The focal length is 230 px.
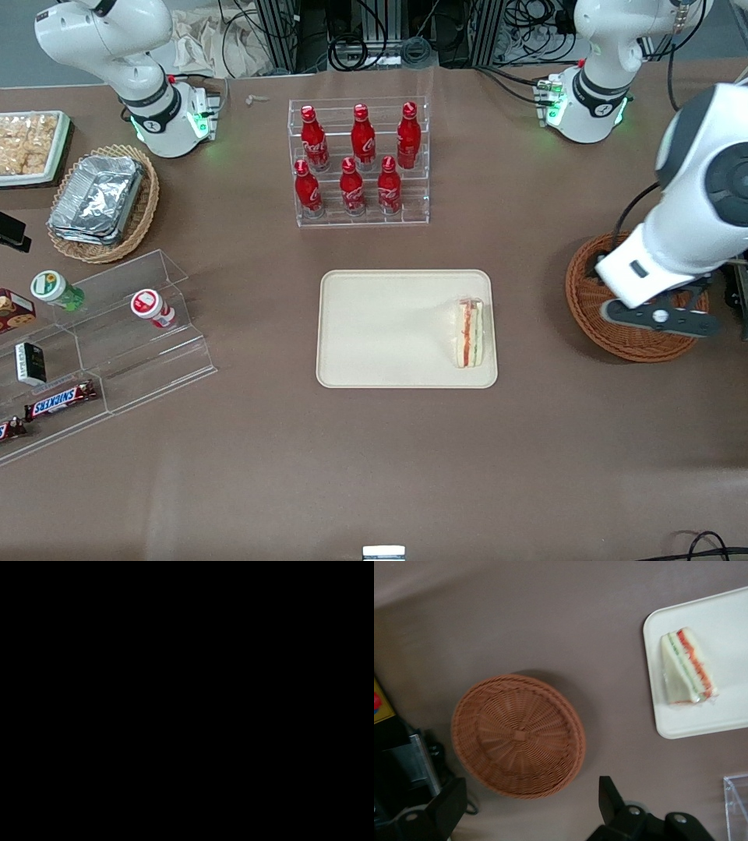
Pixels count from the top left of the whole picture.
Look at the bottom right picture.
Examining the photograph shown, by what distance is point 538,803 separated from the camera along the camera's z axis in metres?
0.595

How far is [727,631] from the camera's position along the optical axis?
417 mm

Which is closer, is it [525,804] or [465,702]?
[465,702]

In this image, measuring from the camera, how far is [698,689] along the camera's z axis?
36.5 cm

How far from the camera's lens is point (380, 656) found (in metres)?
0.516

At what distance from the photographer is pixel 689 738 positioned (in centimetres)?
49.1

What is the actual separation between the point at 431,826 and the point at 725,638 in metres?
0.516

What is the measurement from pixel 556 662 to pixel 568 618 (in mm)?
89

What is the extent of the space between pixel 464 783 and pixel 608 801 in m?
0.089

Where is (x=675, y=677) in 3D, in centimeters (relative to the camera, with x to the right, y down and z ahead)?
(20.6, -4.8, 41.2)

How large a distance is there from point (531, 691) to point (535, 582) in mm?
212

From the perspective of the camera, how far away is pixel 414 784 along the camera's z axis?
53.8 centimetres

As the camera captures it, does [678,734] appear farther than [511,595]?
Yes

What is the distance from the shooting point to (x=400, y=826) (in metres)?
0.092

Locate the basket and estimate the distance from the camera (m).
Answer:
(518,736), 0.521 m

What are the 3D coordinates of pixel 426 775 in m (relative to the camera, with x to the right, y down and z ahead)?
(-0.300, 0.158, 0.498)

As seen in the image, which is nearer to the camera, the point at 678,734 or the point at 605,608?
the point at 605,608

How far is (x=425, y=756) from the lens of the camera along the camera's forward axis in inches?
19.44
